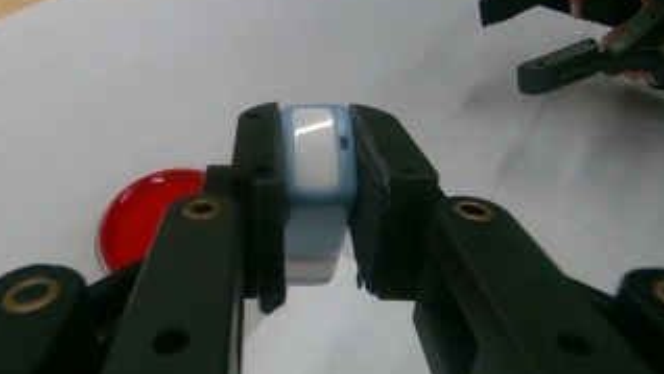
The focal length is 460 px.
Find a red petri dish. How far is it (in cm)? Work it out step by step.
Pixel: (132, 216)
Edges: (103, 258), (177, 170)
Apparent span = sqrt((177 - 103)**2 + (258 - 170)**2) = 115 px
True span ~ 6.1 cm
Distance = focal length * true span / apparent span = 460 * 6.1 / 115 = 24.4 cm
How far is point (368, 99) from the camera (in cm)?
32.3
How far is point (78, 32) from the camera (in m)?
0.356
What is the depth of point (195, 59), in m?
0.342
